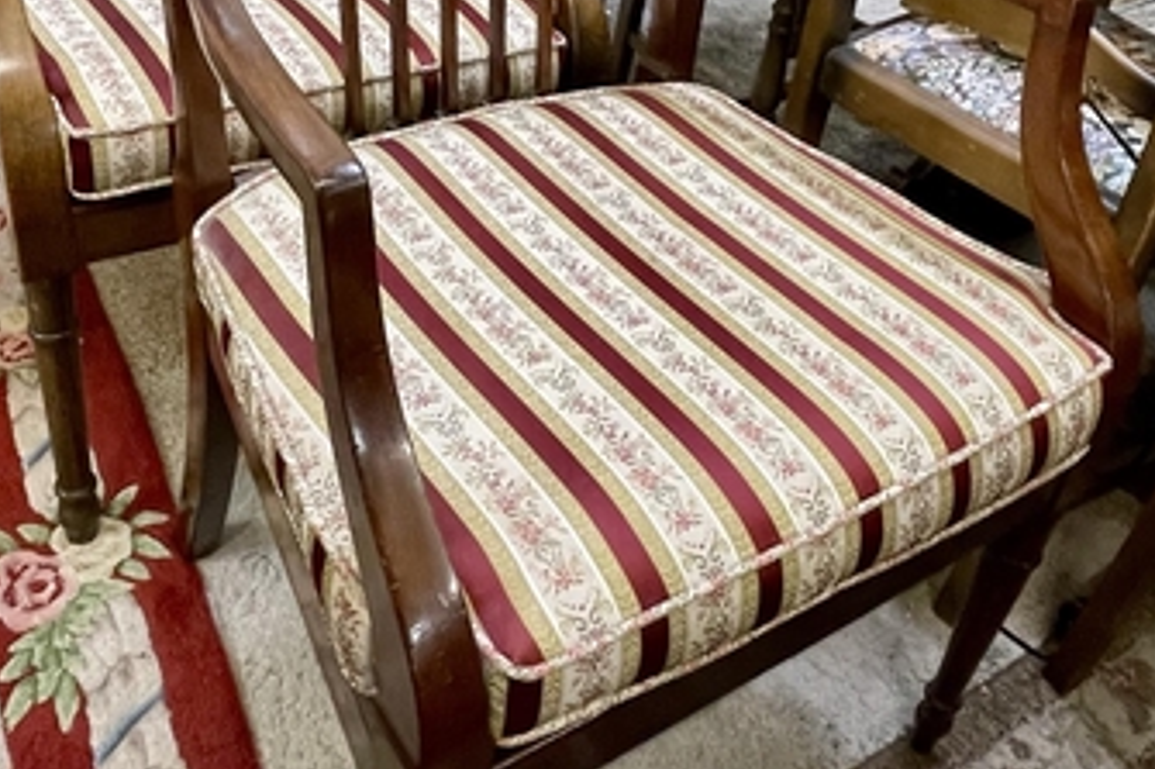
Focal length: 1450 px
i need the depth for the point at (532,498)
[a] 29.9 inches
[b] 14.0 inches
a
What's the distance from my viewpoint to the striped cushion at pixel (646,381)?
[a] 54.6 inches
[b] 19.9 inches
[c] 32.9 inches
c
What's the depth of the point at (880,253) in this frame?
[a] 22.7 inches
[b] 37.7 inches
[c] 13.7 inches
b
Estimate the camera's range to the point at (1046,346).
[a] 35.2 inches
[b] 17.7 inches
a
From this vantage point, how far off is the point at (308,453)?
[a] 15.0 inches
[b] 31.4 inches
b
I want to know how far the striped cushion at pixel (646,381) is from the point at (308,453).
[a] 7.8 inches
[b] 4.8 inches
a
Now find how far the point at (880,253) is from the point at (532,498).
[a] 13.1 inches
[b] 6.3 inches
a
